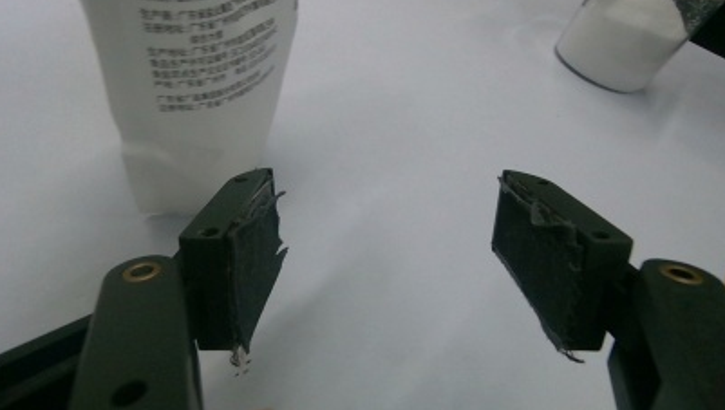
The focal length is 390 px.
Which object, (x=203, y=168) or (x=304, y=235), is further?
(x=304, y=235)

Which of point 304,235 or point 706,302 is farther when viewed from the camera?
point 304,235

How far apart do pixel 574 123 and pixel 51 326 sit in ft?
0.972

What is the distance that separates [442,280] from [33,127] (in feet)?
0.583

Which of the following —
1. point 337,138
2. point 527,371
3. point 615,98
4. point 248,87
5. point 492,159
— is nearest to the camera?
point 248,87

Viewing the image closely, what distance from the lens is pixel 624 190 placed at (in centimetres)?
23.2

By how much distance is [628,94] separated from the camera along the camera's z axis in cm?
31.8

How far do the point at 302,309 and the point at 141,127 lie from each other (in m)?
0.076

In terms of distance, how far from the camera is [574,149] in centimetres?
24.8

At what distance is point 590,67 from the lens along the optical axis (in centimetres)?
30.5

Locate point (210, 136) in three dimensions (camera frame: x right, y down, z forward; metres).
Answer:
(-0.047, -0.021, 0.120)

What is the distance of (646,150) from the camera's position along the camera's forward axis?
0.884 ft

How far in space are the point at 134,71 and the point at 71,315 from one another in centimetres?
7.6

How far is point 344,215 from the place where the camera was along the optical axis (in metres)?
0.168

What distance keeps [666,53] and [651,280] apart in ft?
1.010

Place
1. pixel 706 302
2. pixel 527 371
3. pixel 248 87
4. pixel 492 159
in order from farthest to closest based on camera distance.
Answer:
pixel 492 159, pixel 527 371, pixel 248 87, pixel 706 302

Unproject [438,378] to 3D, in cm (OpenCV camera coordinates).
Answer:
(2.6, 5.9, 13.2)

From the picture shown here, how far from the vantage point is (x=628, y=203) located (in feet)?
0.738

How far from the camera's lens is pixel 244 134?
13.2cm

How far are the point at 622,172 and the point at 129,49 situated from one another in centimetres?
26.7

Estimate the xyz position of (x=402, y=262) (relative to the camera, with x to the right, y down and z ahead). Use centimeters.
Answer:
(1.6, 2.4, 15.9)

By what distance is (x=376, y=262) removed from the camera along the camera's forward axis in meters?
0.156

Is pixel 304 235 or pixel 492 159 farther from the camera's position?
pixel 492 159
